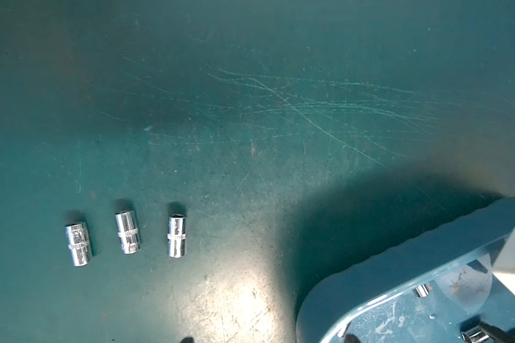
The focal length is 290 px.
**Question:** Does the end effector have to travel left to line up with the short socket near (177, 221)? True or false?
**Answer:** True.

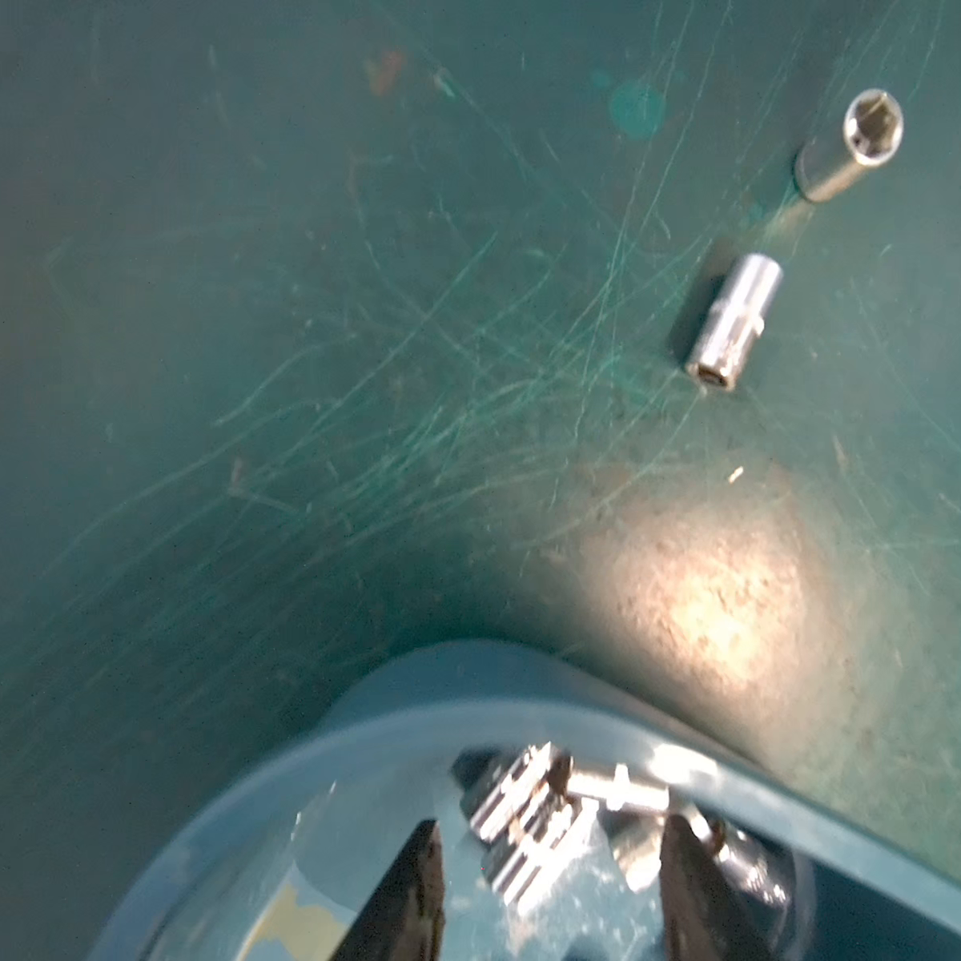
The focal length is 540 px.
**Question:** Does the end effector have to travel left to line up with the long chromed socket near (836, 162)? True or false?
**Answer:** False.

